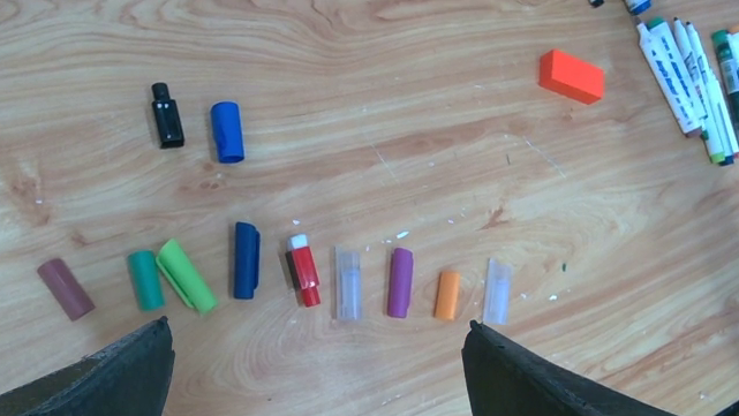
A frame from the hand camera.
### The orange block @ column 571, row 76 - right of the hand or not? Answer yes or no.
yes

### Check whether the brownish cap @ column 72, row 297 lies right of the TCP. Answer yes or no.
no

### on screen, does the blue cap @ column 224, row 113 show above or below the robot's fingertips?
above

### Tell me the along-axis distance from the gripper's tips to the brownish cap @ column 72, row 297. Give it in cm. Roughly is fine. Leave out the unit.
6

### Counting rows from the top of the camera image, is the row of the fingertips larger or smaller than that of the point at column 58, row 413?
smaller

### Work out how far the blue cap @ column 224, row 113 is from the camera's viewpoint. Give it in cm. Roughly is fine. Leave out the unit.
27

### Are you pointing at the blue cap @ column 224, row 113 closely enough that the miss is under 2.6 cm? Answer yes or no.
no

